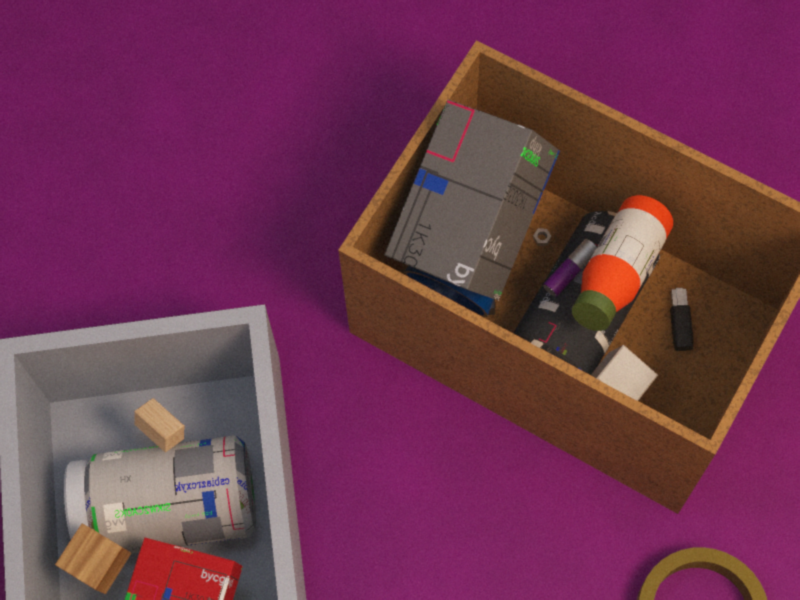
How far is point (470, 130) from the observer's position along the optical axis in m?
1.12

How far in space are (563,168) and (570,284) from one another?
109 millimetres

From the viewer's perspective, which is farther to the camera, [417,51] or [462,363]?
[417,51]

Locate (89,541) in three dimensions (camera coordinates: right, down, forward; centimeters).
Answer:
(-22.1, 17.2, 110.6)

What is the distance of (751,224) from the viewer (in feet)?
3.84

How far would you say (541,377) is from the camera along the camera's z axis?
1.11 m

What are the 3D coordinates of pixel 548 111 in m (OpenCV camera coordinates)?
(0.114, -0.145, 1.192)

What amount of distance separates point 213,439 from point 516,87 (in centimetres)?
35.4

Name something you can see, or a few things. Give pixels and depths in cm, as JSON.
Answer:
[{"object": "cube", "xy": [625, 372], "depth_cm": 117.6}, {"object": "block", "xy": [159, 425], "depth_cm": 115.4}]

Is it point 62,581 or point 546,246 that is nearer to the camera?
point 62,581

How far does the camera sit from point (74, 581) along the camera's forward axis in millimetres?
1196

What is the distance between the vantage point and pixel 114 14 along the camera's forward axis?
1.39 metres

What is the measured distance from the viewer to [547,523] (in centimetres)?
120.9

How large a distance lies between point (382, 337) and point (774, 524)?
0.34 meters

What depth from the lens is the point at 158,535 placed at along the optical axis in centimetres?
114.9

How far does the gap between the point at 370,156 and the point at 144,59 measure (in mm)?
223

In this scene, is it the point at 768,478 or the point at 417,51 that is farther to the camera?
the point at 417,51

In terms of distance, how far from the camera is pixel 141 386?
1.24 m
